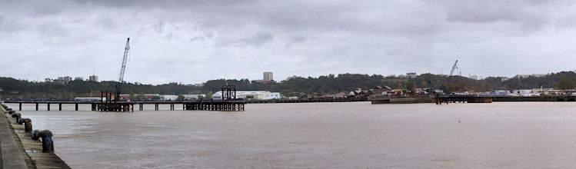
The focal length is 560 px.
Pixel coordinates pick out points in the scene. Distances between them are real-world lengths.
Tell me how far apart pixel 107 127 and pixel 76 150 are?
25.1 metres

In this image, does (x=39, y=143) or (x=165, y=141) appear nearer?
(x=39, y=143)

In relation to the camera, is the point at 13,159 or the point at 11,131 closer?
the point at 13,159

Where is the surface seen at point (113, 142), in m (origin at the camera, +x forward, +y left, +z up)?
(36.06, 11.20, -3.72)

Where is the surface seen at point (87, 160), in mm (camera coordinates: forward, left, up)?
(25922, 9255, -3528)

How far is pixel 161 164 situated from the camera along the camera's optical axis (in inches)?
969

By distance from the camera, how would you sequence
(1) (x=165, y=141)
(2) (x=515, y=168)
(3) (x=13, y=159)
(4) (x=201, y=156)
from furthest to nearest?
(1) (x=165, y=141), (4) (x=201, y=156), (2) (x=515, y=168), (3) (x=13, y=159)

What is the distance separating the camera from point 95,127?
178 ft

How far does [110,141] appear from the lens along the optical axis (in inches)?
1452

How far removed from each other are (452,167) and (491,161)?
9.67ft

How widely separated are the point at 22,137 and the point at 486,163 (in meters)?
21.5

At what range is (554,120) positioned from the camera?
6341cm

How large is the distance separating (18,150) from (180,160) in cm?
868

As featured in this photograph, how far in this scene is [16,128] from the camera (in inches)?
1308

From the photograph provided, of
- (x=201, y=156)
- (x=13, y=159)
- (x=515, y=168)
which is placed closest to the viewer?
(x=13, y=159)

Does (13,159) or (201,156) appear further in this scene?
(201,156)

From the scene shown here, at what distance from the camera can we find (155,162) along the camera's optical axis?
25375 mm

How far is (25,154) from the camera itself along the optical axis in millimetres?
19281

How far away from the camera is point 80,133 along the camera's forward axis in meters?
44.2

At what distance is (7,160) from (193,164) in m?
9.86

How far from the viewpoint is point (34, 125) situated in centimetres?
5600

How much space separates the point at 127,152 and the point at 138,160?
166 inches

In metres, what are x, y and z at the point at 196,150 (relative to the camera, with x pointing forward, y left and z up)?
(30.88, 5.03, -3.65)
